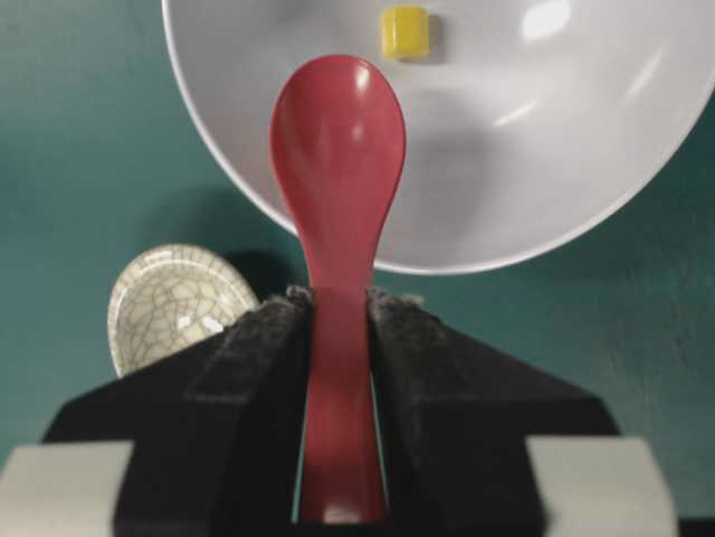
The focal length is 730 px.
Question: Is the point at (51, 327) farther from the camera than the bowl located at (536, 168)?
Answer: yep

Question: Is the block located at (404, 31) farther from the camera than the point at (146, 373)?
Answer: yep

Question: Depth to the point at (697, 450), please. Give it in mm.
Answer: 284 mm

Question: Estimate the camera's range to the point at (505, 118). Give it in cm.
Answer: 25.7 cm

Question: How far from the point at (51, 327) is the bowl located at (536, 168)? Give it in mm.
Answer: 222 mm

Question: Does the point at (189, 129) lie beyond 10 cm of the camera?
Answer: yep

